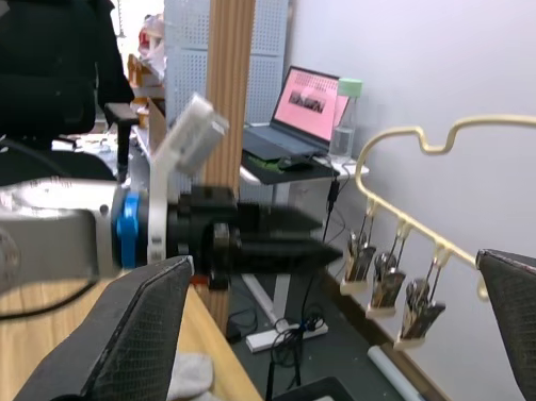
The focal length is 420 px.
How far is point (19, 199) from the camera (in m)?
0.232
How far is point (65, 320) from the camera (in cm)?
50.0
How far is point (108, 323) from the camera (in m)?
0.069
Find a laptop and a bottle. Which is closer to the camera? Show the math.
Laptop: pixel (298, 128), depth ≈ 150.8 cm
Bottle: pixel (348, 87), depth ≈ 129.3 cm
Compare the depths: 129.3 < 150.8
Closer: bottle
